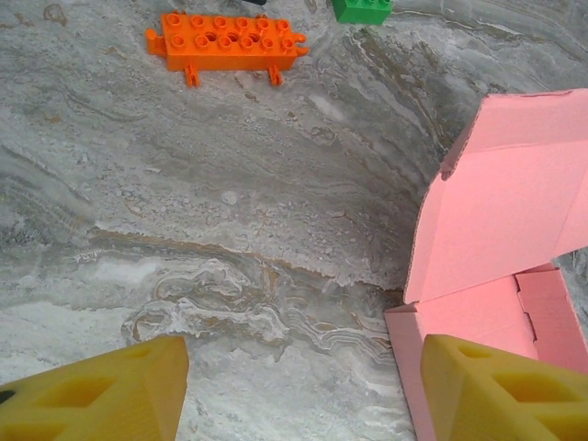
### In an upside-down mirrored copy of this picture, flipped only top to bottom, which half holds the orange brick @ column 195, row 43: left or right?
left

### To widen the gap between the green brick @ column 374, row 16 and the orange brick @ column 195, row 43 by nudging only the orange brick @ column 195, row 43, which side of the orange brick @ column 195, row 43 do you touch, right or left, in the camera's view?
right

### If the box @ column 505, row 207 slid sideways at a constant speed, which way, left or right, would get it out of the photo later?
left

